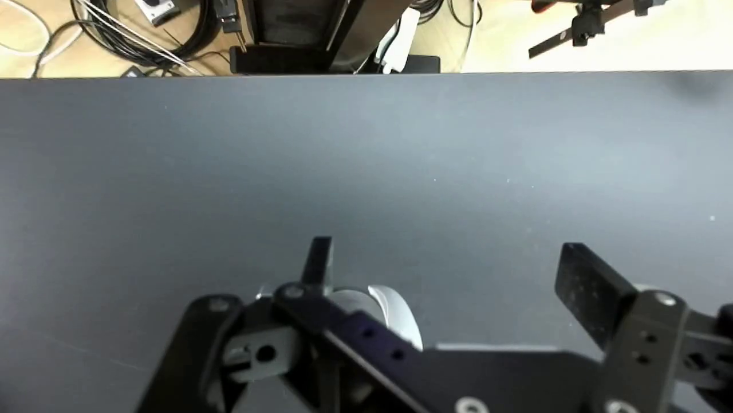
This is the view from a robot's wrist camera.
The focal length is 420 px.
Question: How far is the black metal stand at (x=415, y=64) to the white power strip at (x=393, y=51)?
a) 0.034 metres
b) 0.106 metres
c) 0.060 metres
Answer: b

